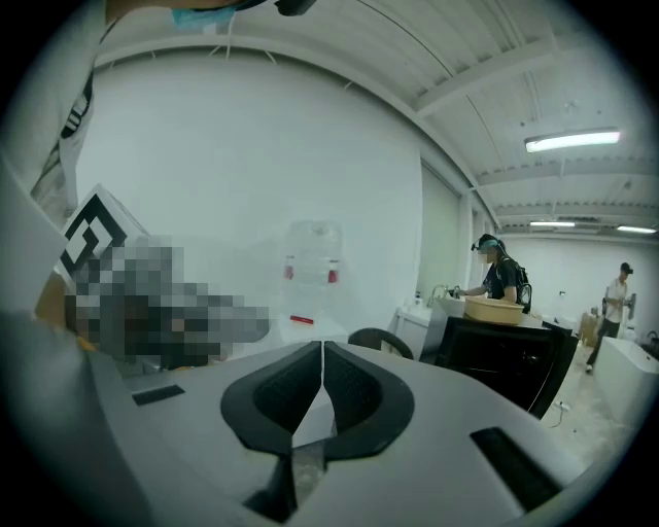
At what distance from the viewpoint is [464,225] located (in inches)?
83.87

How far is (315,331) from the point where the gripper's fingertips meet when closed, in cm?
57.4

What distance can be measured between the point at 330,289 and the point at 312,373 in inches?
22.43

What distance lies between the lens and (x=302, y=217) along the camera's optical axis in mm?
839

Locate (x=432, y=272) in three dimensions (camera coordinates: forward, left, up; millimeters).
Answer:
(1791, -1360, -96)

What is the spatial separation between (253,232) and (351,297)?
0.73m

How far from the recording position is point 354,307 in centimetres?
105.6

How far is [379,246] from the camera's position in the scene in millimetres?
1114

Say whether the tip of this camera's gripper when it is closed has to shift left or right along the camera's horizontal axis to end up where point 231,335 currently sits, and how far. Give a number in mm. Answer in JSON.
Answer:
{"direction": "left", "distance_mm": 70}

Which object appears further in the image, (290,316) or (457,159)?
(457,159)

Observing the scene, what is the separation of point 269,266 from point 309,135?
2.769 ft

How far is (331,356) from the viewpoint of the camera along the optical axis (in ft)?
0.31

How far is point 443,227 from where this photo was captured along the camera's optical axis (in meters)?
1.88

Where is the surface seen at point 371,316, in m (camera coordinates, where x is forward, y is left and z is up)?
(1.139, -0.331, -0.399)

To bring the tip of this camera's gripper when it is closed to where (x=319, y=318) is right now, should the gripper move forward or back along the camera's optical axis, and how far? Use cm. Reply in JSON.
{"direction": "forward", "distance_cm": 56.6}

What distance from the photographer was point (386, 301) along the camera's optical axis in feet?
3.94

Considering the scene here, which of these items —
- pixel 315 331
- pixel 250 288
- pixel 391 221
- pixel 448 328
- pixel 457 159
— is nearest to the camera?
pixel 448 328

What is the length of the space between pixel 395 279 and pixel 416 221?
1.962 feet

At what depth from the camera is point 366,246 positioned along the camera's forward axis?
1.05 meters

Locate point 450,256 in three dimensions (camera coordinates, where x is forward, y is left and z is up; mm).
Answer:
(2058, -1912, 127)

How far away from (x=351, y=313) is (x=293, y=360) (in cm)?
102.7

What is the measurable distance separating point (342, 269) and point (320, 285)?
37.3 cm

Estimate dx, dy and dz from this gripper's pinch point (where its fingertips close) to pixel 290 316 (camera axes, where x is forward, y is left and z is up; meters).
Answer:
(0.542, 0.156, -0.173)

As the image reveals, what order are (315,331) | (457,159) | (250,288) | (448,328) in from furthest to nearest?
(457,159) → (250,288) → (315,331) → (448,328)

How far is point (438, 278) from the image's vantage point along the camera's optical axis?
1.88m

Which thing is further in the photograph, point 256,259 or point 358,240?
point 358,240

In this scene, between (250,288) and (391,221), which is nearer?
(250,288)
